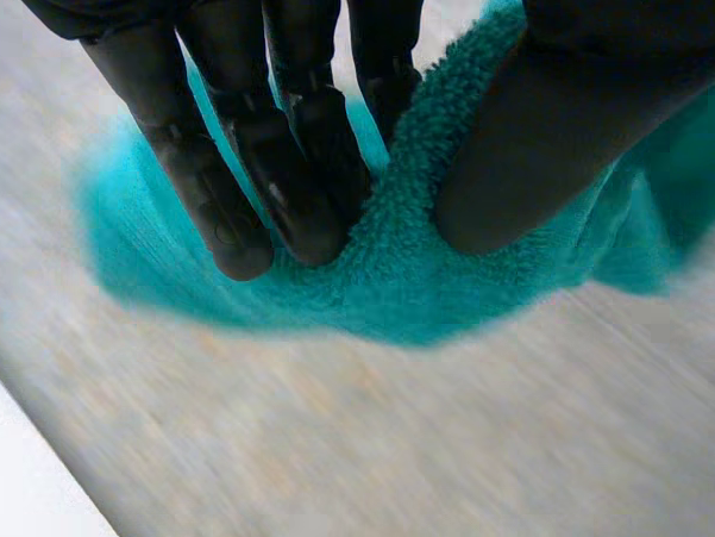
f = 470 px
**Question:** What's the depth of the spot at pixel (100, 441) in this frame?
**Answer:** Depth: 56.7 centimeters.

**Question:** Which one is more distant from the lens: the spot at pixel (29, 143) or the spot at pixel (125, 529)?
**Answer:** The spot at pixel (29, 143) is the more distant one.

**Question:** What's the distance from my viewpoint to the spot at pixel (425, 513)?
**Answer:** It's roughly 50.6 centimeters from the lens.

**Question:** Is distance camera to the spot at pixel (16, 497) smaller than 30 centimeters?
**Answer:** No.

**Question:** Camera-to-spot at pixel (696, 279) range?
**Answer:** 52.9 centimeters or so.

